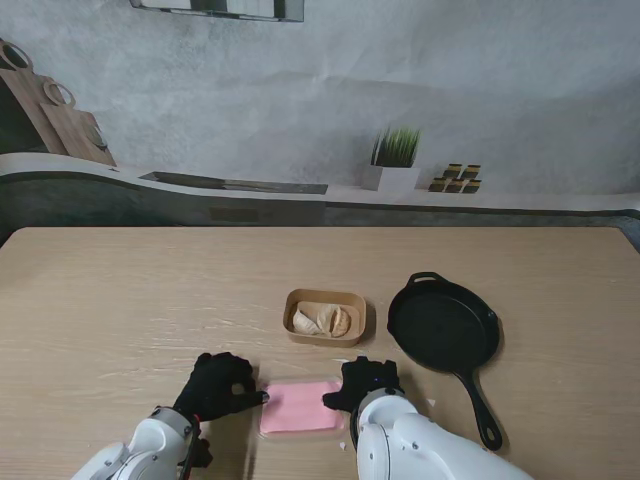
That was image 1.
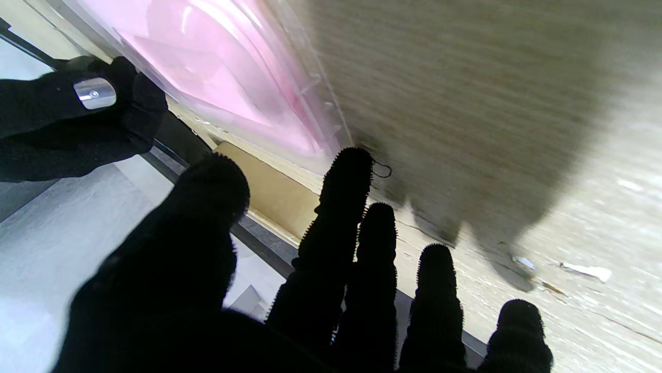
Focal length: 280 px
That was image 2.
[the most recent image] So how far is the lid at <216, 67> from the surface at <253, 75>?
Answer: 1.0 in.
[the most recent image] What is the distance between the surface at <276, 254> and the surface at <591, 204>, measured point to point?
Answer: 22.0 in.
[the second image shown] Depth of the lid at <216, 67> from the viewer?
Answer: 5.1 in.
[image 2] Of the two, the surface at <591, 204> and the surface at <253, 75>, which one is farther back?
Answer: The surface at <253, 75>.
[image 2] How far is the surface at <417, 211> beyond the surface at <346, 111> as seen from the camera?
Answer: 1.6 in.
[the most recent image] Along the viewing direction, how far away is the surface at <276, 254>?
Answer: 22.9 in.
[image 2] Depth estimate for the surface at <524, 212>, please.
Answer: 3.7 in.
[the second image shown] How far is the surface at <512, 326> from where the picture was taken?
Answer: 4.2 in.
